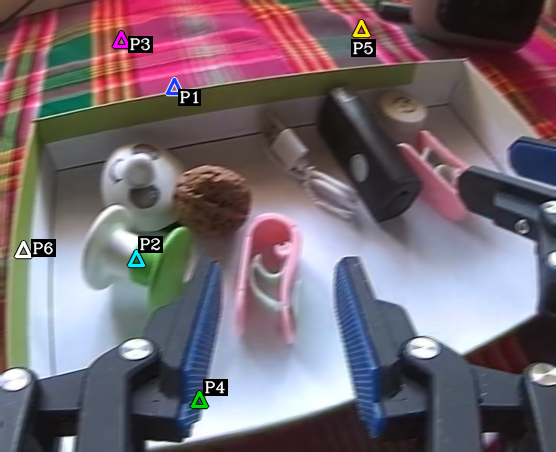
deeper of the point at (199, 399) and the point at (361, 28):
point at (361, 28)
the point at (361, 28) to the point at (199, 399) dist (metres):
0.29
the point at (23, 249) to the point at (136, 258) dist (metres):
0.05
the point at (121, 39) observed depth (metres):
0.26
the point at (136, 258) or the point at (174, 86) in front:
point at (136, 258)
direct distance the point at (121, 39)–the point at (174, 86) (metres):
0.08
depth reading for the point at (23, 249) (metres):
0.13
